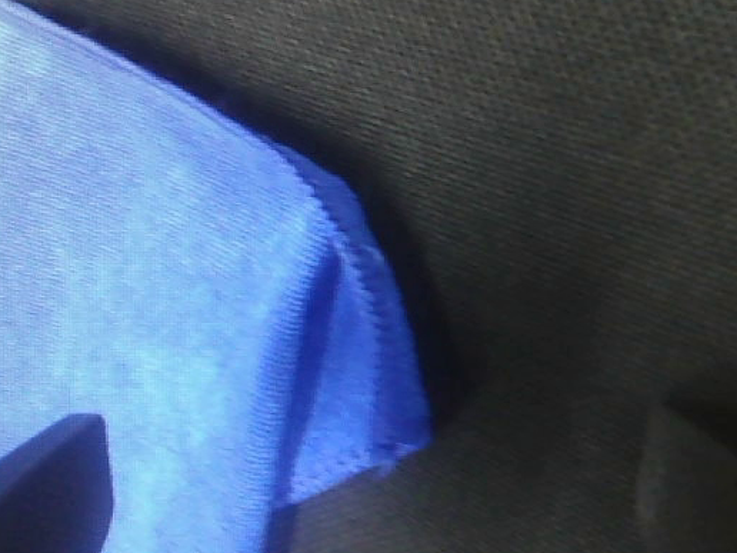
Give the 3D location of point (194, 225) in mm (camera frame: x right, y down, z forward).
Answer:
(-38, -11, 155)

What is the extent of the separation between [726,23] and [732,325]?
45mm

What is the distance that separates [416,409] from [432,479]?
0.017 m

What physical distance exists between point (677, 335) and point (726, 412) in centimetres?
1.4

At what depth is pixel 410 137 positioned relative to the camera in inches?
5.09

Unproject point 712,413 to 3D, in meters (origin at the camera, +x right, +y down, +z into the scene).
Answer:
(0.054, 0.022, 0.114)

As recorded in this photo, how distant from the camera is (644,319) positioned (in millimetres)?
117

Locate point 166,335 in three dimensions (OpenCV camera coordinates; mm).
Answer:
(-46, 13, 163)

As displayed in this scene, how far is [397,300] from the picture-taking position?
0.131 metres

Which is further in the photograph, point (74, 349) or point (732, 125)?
point (74, 349)

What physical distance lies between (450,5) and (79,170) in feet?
0.315

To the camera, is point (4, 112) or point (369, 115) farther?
point (4, 112)

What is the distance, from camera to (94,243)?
170 millimetres

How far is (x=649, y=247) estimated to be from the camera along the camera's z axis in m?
0.115

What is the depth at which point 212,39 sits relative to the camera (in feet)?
0.475

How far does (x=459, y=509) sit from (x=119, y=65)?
11.7 cm

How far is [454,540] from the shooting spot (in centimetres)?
13.8

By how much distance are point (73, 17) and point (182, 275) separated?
63 millimetres

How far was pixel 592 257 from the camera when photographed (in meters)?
0.119

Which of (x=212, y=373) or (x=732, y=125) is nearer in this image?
(x=732, y=125)

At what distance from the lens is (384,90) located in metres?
0.130
